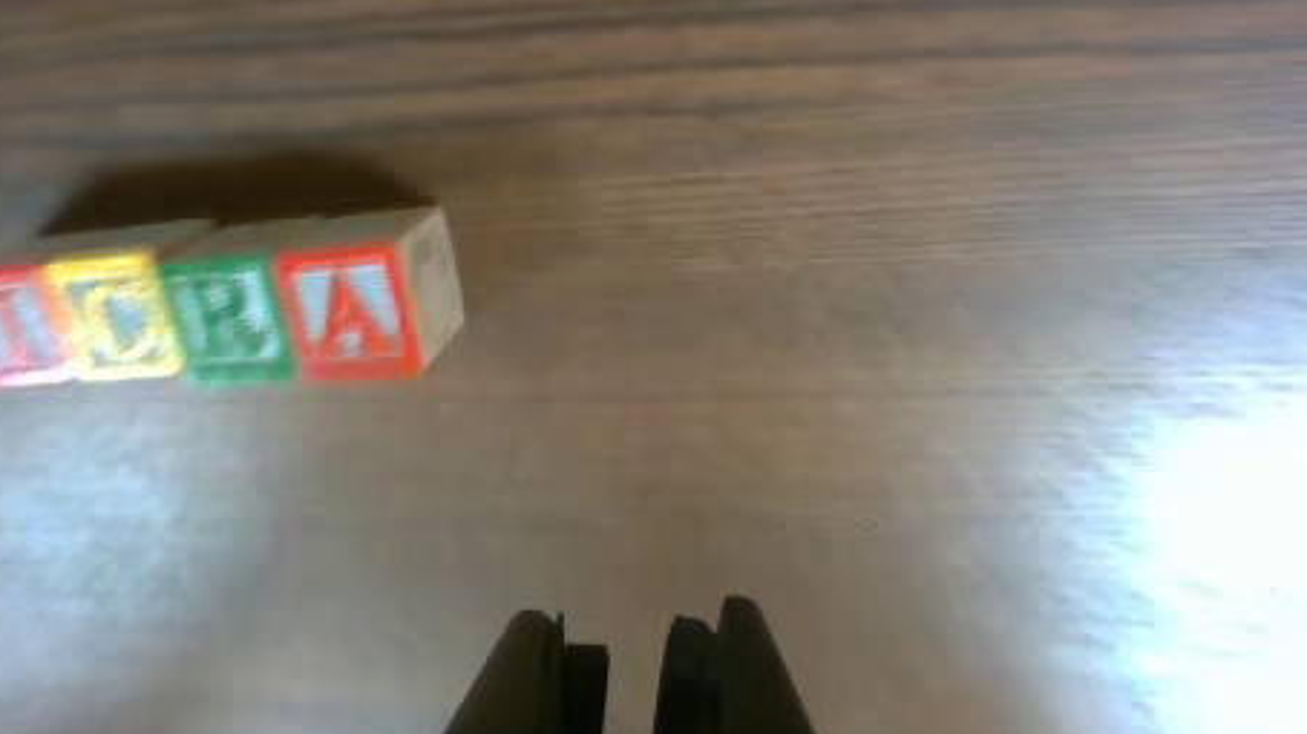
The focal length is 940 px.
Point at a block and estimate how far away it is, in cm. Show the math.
Position in the image: (369, 292)
Edges: (290, 311), (455, 283)
Size in pixels = sqrt((455 - 290)^2 + (311 - 283)^2) = 167 px
Real size ≈ 3.8 cm
Depth = focal length * real size / size in pixels = 940 * 3.8 / 167 = 21.4 cm
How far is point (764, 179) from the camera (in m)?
0.21
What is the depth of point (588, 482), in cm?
24.4
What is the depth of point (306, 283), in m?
0.20
